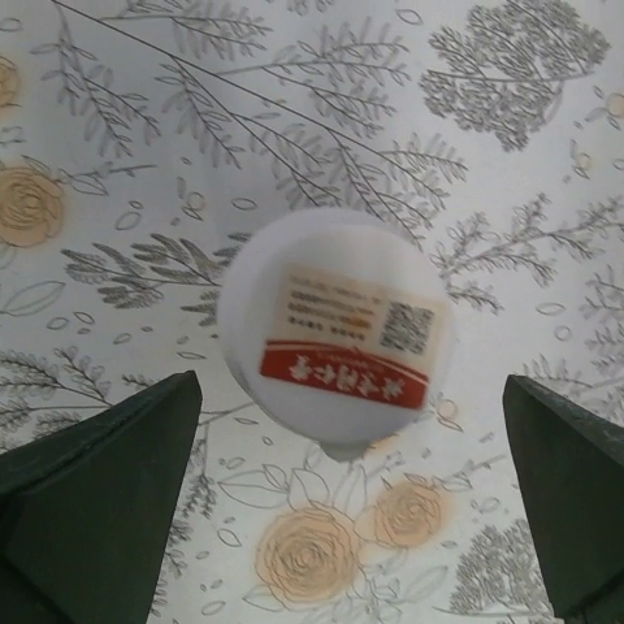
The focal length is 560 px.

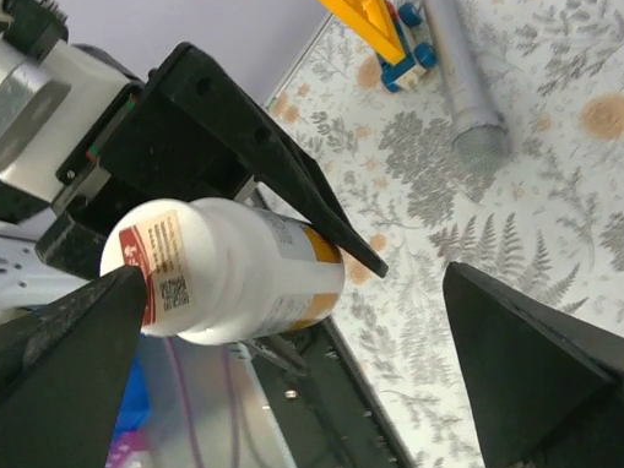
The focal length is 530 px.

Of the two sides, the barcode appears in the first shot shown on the right.
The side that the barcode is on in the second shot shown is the left.
